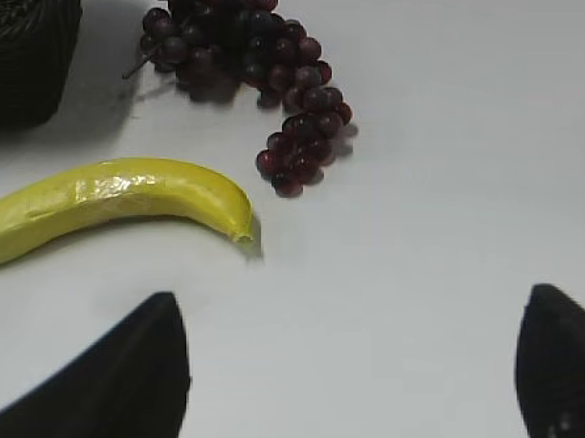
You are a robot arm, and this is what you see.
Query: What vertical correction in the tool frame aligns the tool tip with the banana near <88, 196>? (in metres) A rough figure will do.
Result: Down: 0.08 metres
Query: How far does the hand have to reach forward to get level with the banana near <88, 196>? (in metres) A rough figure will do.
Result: 0.27 metres
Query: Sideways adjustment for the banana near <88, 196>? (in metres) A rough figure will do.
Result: Left: 0.16 metres
